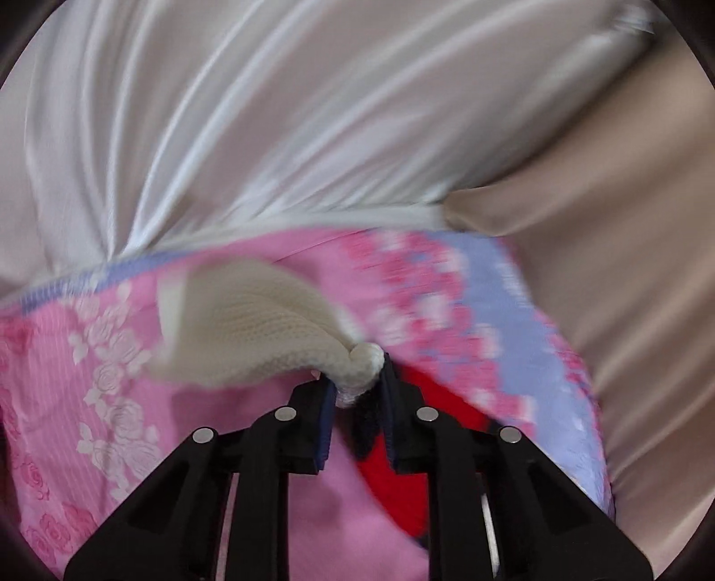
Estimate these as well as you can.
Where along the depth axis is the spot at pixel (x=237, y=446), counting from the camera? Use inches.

The spot at pixel (x=237, y=446) sits about 2.5 in away.

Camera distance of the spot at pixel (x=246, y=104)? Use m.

Its depth is about 0.129 m.

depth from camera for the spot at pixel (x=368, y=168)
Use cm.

Approximately 21.6 cm.

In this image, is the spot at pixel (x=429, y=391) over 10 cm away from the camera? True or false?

true

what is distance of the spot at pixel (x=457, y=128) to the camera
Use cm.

Around 20.1 cm.

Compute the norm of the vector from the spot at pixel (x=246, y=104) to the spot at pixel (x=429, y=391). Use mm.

Just about 226 mm.

